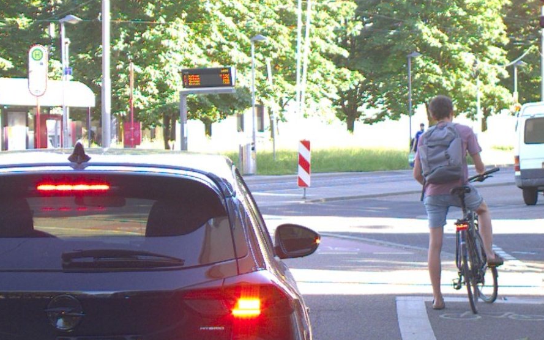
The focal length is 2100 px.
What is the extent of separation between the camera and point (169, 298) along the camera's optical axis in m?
6.94

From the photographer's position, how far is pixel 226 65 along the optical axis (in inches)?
3030

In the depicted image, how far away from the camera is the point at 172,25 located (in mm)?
76626

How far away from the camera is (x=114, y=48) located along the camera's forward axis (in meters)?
75.8

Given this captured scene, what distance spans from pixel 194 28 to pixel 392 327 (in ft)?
194

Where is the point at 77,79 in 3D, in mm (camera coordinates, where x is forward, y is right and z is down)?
(62528, -5817, -2690)

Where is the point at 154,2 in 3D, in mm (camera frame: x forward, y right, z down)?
(76040, -4257, -6047)

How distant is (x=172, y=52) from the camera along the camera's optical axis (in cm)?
7679

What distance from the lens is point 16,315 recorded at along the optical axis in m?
6.93

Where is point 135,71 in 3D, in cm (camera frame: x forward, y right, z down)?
(7595, -494, -357)

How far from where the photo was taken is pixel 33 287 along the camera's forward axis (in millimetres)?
7045

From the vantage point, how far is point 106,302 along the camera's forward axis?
689 cm

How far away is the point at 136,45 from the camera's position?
75471mm
